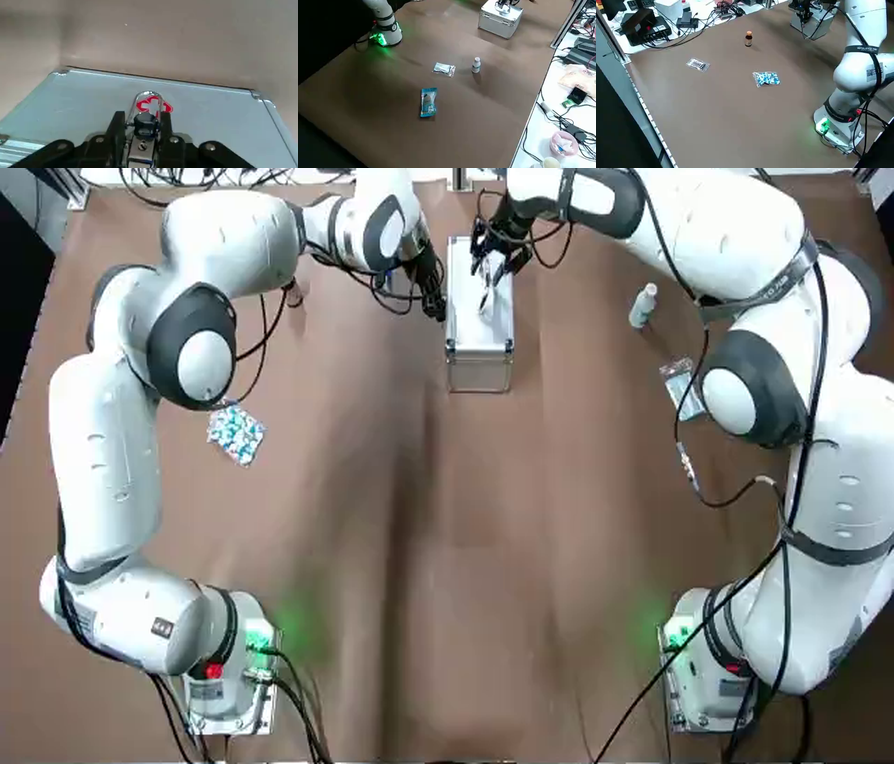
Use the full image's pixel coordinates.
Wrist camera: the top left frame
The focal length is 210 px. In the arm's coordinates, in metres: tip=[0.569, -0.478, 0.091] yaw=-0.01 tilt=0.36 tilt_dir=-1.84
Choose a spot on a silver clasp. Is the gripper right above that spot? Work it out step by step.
Silver clasp: pixel (143, 152)
Spot straight below the gripper: (143, 123)
Error right in the image: about 0.004 m
Error up in the image: about 0.001 m
Image right, in the arm's axes = (cos(yaw), sin(yaw)) = (cos(-0.01), sin(-0.01)) = (1.000, -0.010)
Image up, in the arm's axes = (-sin(yaw), cos(yaw)) = (0.010, 1.000)
Move = error right * image right + error up * image up = 0.004 * (1.000, -0.010) + 0.001 * (0.010, 1.000) = (0.004, 0.001) m
Goal = tip + move = (0.569, -0.478) + (0.004, 0.001) = (0.573, -0.477) m
Distance to move = sqrt(0.004^2 + 0.001^2) = 0.004 m
Lined up (within 0.02 m)? 0.004 < 0.02, so yes
